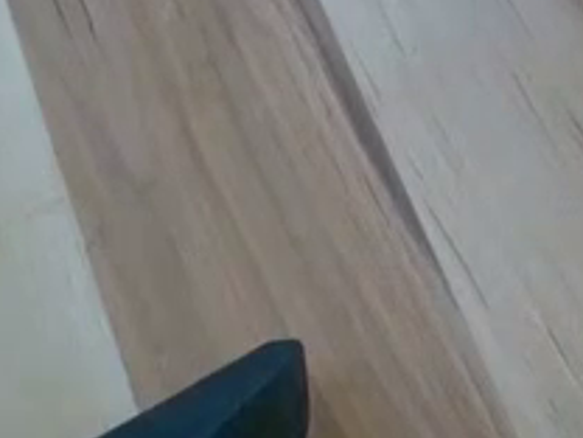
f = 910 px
Now find how far pixel x=116, y=167 is from pixel x=388, y=49. Report lengths in cm. Reply in plain English.
Close to 4.4 cm.
Now find how far pixel x=575, y=270 is from pixel x=267, y=324. Report lengths in cm. Reply in plain English.
Close to 4.3 cm.
Now find how far pixel x=264, y=220 is from pixel x=379, y=228. Report lengths in cm. Reply in plain English.
Close to 1.7 cm.
Give me the depth of pixel x=388, y=49. Report lengths in cm. Reply in plain English.
I'd say 13.6 cm.
Depth reading at pixel x=267, y=324 in cm? Reply in plain English.
I'd estimate 13.0 cm.
Depth estimate for pixel x=505, y=369, please. Report lengths in cm. Reply in plain English.
That's 11.7 cm.
